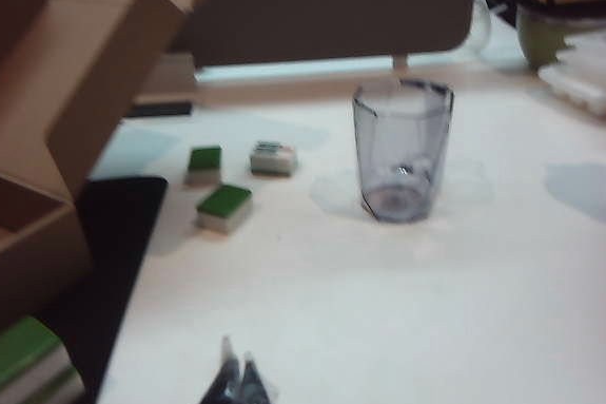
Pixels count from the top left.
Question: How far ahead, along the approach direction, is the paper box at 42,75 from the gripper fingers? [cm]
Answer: 36.1 cm

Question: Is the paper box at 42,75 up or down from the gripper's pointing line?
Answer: down

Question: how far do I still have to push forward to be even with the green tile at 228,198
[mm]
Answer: 293 mm

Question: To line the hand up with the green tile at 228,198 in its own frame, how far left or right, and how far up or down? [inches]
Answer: 1.9 in to the left; 6.1 in down

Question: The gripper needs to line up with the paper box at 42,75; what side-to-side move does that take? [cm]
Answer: 22.0 cm to the left

